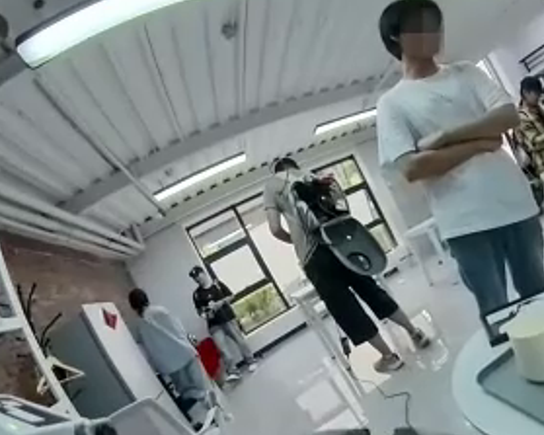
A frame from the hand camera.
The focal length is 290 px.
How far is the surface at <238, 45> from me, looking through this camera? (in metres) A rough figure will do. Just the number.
2.5
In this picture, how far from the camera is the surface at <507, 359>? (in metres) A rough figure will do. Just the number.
0.4
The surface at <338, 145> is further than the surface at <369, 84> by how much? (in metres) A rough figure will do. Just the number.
1.1
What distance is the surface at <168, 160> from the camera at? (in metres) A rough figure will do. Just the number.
3.4
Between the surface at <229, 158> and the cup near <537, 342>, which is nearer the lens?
cup near <537, 342>
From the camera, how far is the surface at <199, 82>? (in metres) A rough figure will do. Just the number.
2.8
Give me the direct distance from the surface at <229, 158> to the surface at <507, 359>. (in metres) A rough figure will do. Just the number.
3.5
